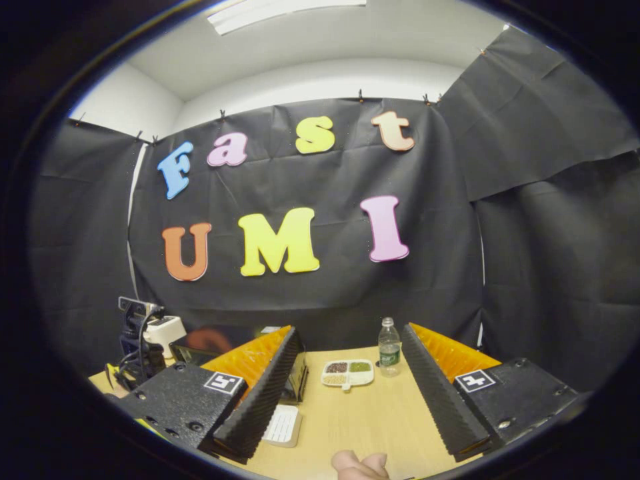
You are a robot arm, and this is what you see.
Using depth, how far is pixel (297, 207) from pixel (414, 107)? (in millimetres) 951mm
closer one? pixel (201, 109) / pixel (472, 135) Pixel (472, 135)
Distance of pixel (201, 109) relative to pixel (427, 255)? (in millimetres) 1803mm
600mm: is pixel (297, 207) farther than that from the camera? Yes
If I'm looking through this camera, how far away is pixel (414, 107)? (in millimetres) 931mm
the camera and pixel (473, 258) less than 1100mm apart? Yes
Can you measure pixel (473, 258) to pixel (320, 317)? (in millimetres) 763mm
Quick one: depth of pixel (320, 317)? (in millimetres) 888mm
